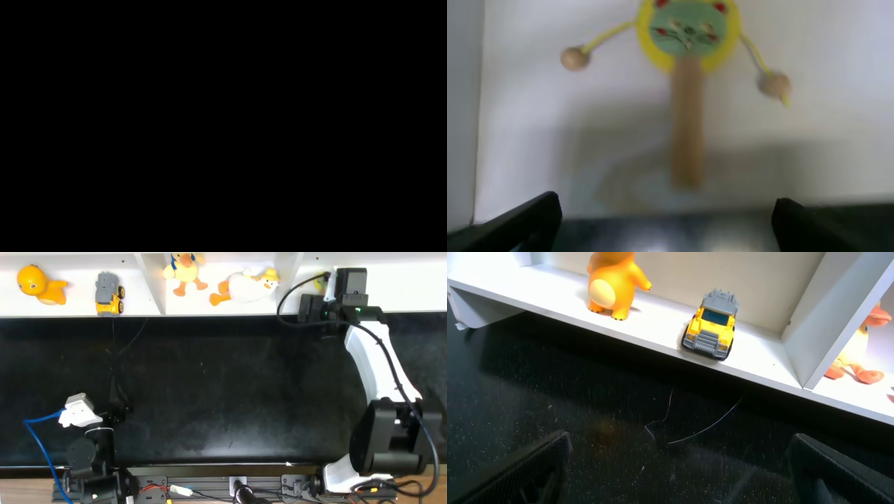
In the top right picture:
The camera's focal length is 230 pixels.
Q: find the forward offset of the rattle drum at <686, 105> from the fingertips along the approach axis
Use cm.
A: 3.5 cm more.
